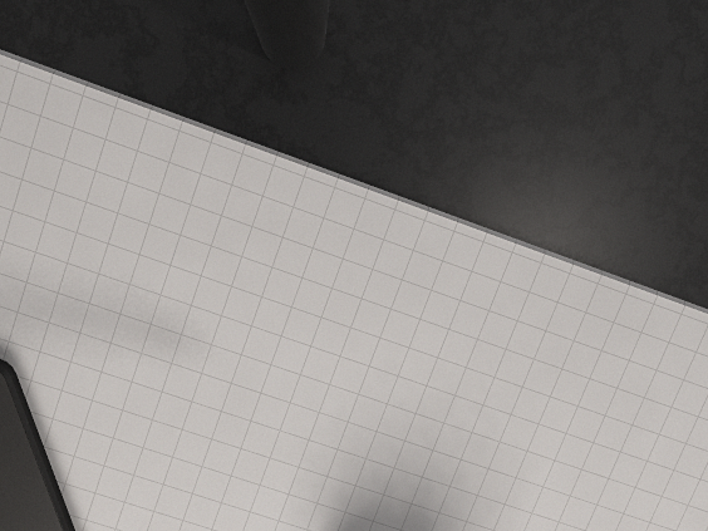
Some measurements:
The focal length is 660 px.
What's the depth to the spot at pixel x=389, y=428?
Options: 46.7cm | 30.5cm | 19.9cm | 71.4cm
30.5cm
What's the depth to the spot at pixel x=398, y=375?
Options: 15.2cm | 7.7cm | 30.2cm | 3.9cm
30.2cm
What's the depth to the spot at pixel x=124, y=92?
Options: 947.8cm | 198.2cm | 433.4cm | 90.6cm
90.6cm
